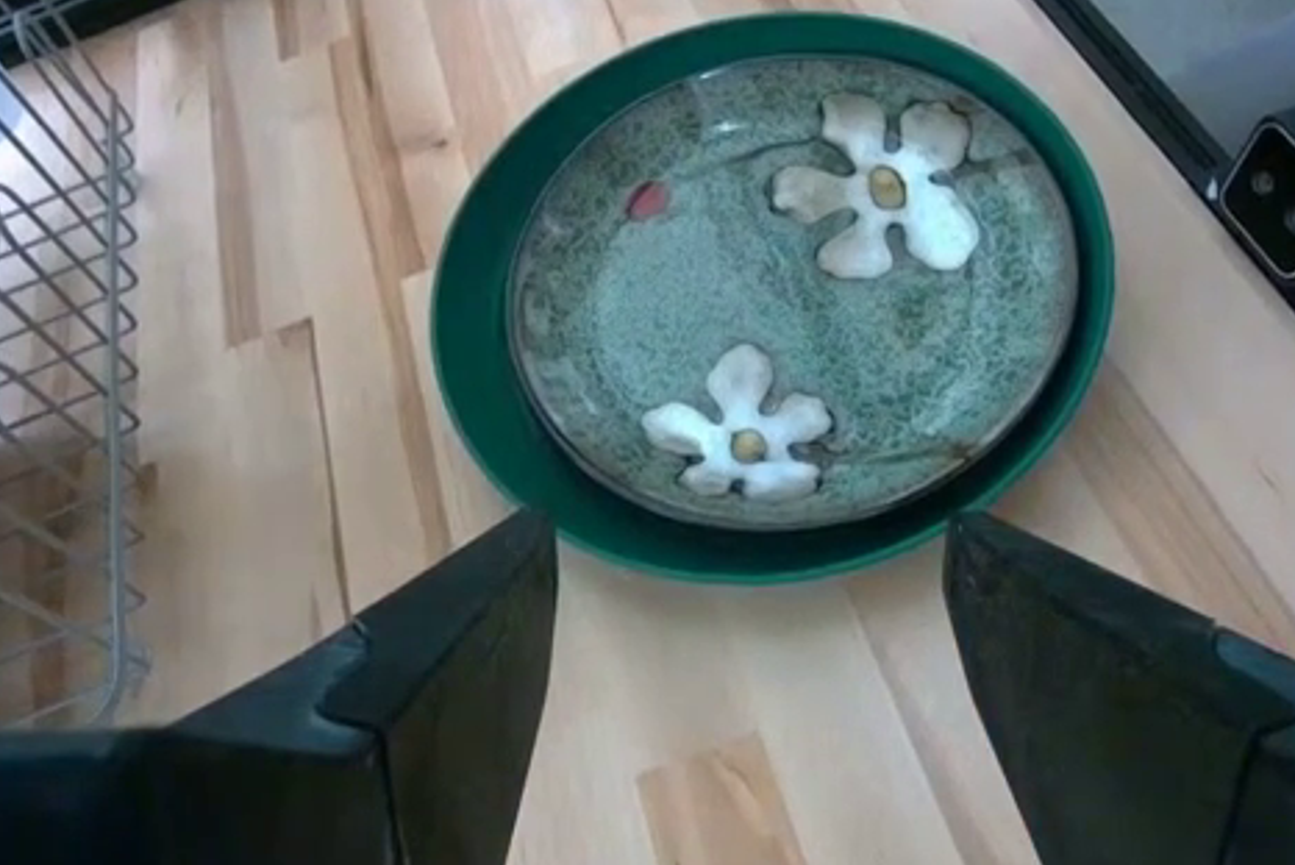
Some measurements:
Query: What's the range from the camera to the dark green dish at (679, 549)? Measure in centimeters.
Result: Estimated at 29.6cm.
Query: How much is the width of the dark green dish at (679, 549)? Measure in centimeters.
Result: About 24.4cm across.
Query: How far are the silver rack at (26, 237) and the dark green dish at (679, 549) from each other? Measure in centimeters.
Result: I get 40.4cm.
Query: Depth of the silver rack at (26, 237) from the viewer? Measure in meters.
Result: 0.468m from the camera.
